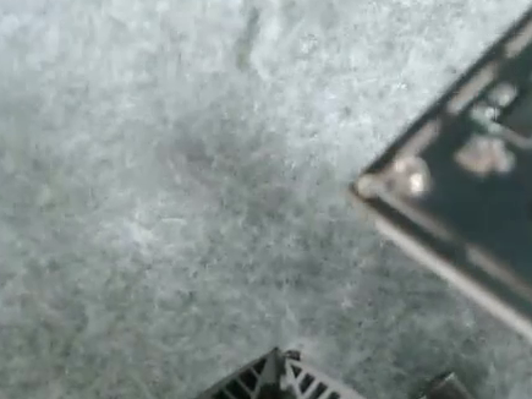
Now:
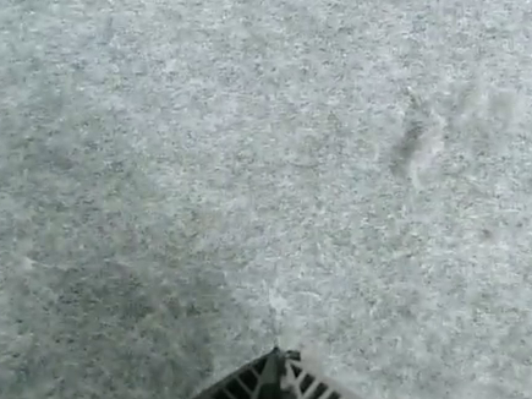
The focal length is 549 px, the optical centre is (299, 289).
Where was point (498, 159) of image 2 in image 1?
[349, 29]
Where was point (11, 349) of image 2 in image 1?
out of view
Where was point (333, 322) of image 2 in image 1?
[203, 243]
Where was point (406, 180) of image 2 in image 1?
[255, 75]
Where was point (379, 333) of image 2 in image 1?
[253, 243]
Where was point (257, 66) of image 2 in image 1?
out of view
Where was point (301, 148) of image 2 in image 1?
[137, 66]
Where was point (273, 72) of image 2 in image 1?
out of view
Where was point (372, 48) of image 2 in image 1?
out of view
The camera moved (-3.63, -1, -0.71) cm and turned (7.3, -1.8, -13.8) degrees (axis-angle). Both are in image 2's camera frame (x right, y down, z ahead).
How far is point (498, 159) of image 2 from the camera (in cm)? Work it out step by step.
Same point in image 1: (349, 29)
Lens distortion: small
Corrected for the turn = (349, 29) rotated by (-7.3, 1.8, 13.8) degrees = (413, 129)
Shift in x = 413 − 498 = -85 px
Pixels from centre = 413 − 299 = 114 px
Depth = (focal length × move right − pixels from centre × move ahead) ÷ shift = (549 × (-3.63) − 114 × (-0.71)) ÷ (-85) = (-1992.87 − (-80.94)) ÷ (-85) = -1911.93 ÷ (-85) = 22.5 cm
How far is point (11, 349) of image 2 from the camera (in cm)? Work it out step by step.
Same point in image 1: out of view, so can't triangulate
Estimated depth ≈ 18.2 cm
